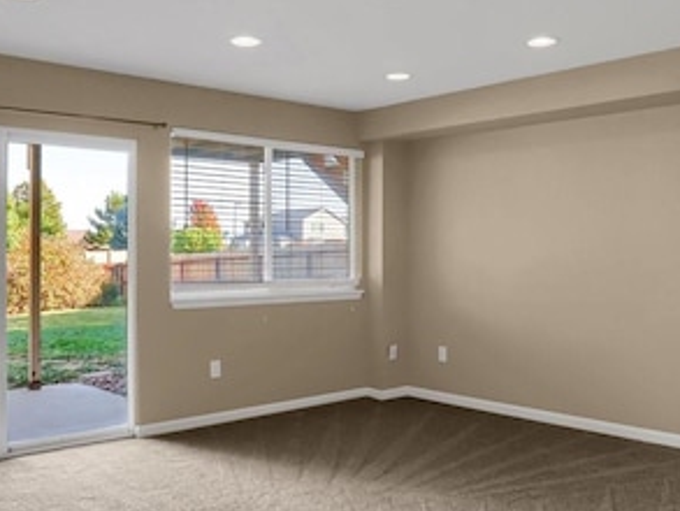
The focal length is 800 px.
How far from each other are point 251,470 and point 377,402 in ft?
6.90

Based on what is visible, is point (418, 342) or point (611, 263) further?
point (418, 342)

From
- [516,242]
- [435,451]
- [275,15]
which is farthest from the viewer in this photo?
[516,242]

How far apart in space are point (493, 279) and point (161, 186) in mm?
2583

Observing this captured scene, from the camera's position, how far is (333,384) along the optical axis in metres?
6.55

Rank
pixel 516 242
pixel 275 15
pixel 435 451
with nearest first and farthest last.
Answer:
pixel 275 15 → pixel 435 451 → pixel 516 242

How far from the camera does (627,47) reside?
179 inches

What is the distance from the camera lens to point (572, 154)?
18.5 ft

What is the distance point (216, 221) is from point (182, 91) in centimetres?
97

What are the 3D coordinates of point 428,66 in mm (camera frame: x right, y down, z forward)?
(557, -1193, 5036)

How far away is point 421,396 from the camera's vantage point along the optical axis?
6.76 metres

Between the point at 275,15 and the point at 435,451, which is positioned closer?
the point at 275,15

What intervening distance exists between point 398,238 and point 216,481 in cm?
303

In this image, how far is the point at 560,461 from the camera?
478 cm

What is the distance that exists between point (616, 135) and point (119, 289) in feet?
11.5

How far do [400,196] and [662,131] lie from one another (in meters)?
2.30

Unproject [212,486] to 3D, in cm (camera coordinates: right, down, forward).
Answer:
(-68, 123, 428)

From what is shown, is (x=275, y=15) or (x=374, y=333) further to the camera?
(x=374, y=333)

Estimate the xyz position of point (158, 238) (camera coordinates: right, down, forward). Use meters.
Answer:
(-1.24, -0.12, 5.49)

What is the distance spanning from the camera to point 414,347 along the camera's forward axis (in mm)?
6858

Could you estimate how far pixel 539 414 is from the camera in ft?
19.3

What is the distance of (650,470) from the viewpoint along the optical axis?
4.56 metres

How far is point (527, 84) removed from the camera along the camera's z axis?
5.36m
